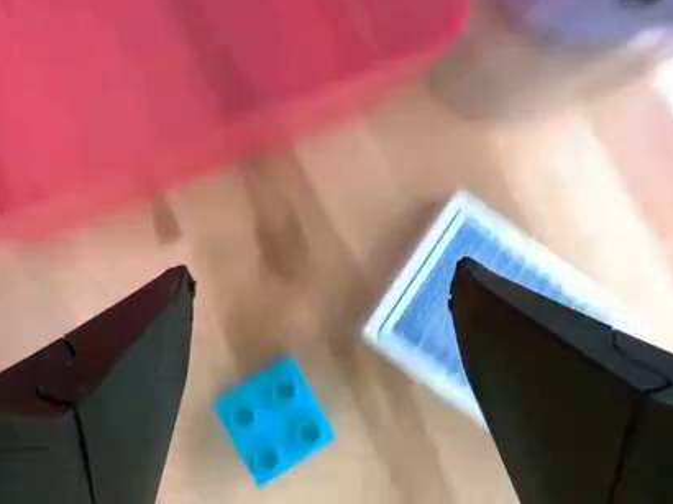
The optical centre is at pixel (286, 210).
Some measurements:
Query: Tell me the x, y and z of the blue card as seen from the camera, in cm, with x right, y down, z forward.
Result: (5.4, 3.9, 19.2)
